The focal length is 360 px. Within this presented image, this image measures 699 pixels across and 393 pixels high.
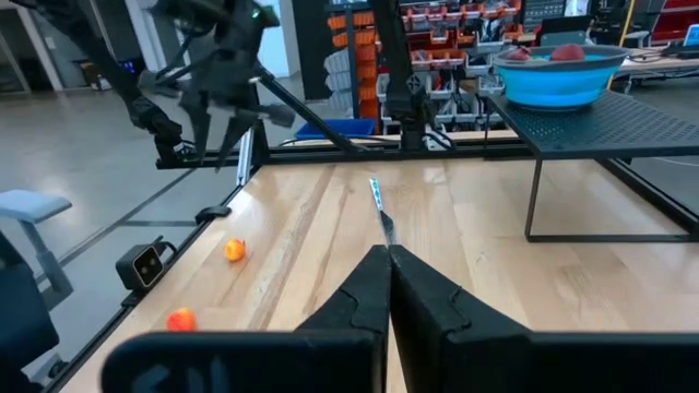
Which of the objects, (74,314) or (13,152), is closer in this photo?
(74,314)

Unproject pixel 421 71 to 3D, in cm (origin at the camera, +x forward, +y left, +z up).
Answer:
(220.7, -44.1, 79.1)

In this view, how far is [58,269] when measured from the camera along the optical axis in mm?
1053

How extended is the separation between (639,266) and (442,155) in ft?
1.391

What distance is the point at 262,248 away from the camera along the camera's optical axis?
0.532 metres

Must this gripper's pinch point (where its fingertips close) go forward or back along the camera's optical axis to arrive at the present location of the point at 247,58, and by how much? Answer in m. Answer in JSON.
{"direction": "forward", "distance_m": 0.304}

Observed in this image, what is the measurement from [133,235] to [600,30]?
10.984ft

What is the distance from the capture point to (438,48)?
2200 millimetres

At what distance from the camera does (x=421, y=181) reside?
692 mm

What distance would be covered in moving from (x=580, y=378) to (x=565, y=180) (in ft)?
2.339

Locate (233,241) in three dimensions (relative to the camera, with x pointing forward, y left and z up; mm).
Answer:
(512, 172, -65)

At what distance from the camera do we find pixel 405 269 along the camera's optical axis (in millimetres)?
85

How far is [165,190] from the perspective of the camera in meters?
2.739

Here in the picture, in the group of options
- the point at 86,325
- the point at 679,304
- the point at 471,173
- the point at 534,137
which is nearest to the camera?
the point at 679,304

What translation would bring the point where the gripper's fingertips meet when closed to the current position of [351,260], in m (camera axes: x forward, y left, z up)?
(0.380, 0.010, -0.069)

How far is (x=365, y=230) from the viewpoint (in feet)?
1.817

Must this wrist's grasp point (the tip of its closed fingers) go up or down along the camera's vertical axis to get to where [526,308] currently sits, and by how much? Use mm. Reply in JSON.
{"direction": "down", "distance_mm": 104}

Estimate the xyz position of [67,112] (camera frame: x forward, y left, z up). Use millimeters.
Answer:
(5218, 4273, 1266)

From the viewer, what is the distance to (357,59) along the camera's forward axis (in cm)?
260.5

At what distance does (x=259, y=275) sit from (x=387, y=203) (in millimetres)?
257

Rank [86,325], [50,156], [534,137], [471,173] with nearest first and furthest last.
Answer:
[534,137], [471,173], [86,325], [50,156]

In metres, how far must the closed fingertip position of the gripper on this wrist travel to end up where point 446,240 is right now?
0.424

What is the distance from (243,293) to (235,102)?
0.238 meters

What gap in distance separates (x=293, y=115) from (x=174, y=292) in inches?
11.05

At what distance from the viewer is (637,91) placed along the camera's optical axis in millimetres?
3729

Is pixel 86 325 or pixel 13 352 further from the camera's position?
pixel 86 325
